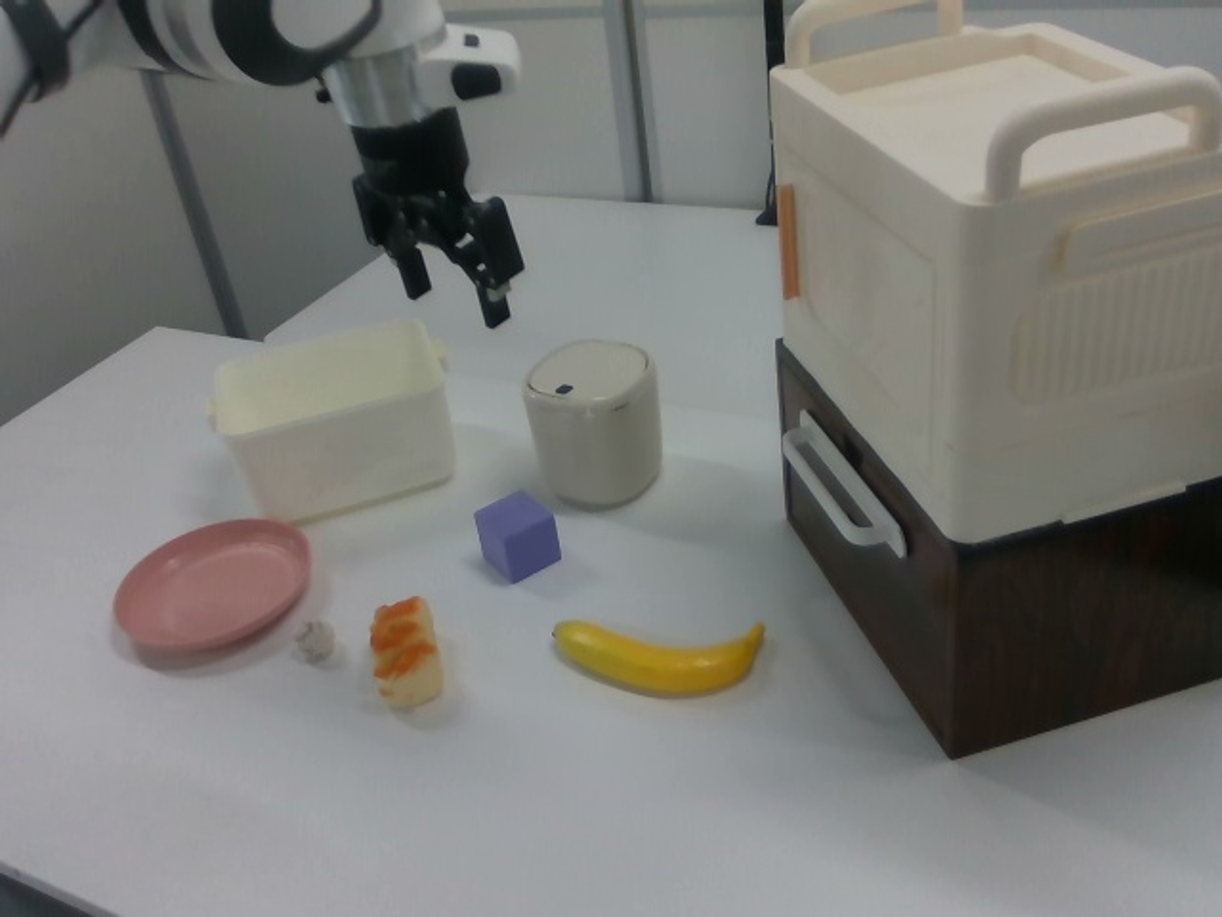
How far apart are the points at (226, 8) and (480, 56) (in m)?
0.17
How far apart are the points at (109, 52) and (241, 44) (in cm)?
11.5
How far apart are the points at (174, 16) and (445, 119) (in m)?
0.19
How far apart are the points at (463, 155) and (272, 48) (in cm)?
18.4
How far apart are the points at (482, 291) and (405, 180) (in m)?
0.10
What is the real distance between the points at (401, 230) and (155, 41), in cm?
22.3
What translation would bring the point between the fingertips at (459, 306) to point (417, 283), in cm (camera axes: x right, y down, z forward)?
-3.6, -2.1, 1.7
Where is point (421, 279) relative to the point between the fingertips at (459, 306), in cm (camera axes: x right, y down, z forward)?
-3.3, -2.4, 1.9
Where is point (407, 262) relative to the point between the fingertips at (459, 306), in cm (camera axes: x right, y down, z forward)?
-4.1, -3.5, 0.3
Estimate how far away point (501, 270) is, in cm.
82.8
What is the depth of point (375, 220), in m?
0.90
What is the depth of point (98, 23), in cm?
69.8
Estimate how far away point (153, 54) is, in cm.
70.9
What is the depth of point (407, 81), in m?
0.76
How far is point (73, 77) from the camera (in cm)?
69.7
